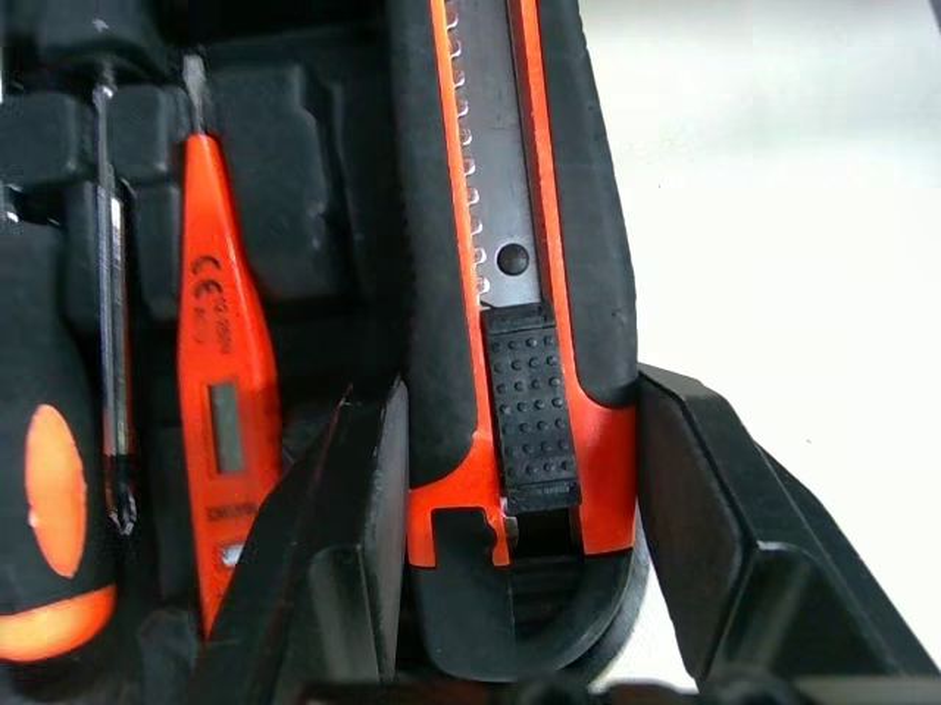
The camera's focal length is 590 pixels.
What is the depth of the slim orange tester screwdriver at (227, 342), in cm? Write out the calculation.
True size ~ 1.7 cm
Opposite edges: (178, 347), (270, 339)
Size in pixels = sqrt((270 - 178)**2 + (347 - 339)**2) = 92 px
Distance = focal length * true size / size in pixels = 590 * 1.7 / 92 = 10.9 cm
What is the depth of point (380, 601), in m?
0.067
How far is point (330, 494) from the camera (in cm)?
6.8
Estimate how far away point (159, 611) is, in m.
0.107
